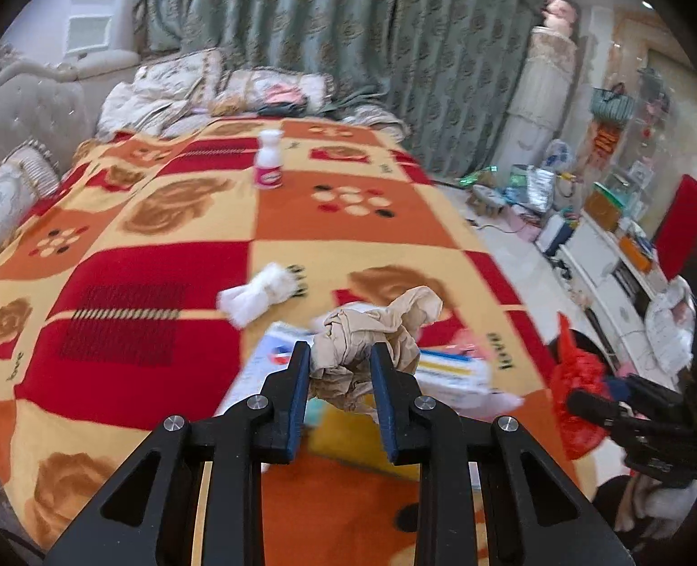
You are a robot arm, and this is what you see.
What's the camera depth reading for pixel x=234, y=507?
4.0 cm
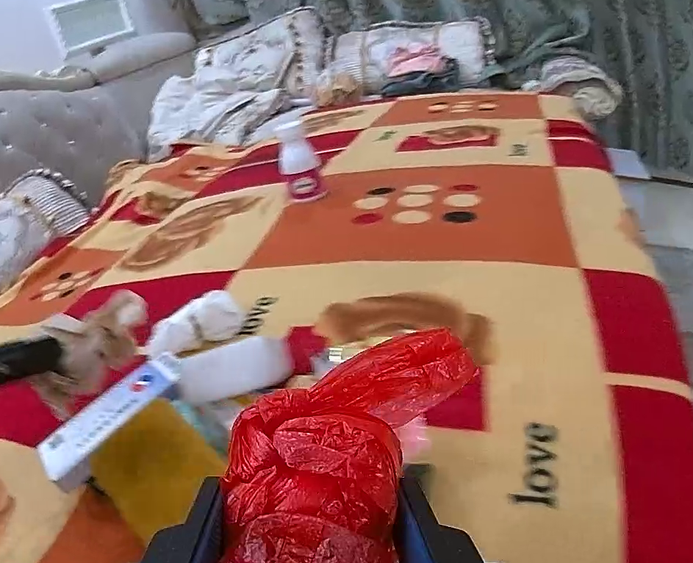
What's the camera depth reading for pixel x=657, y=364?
25.6 cm
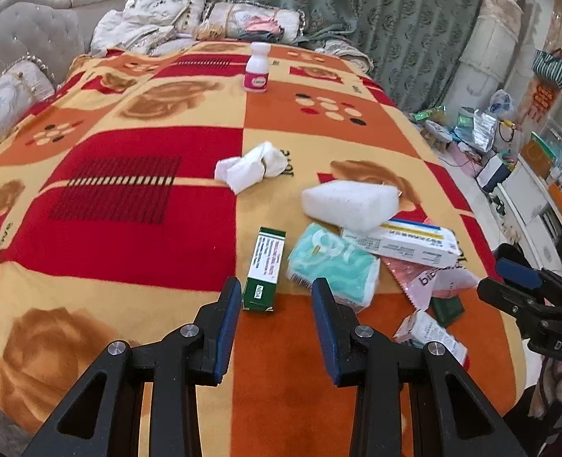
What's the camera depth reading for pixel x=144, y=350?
7.0 cm
